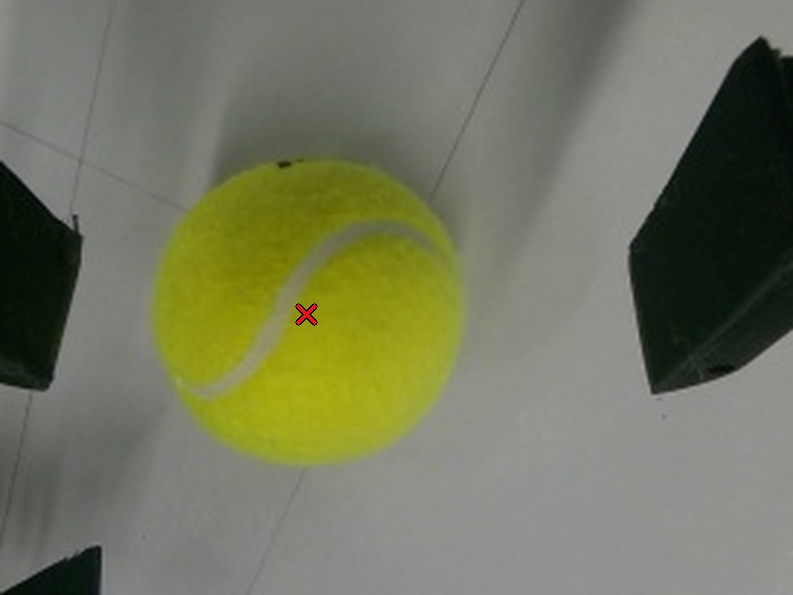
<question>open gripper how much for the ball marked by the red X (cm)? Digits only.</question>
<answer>6.1</answer>
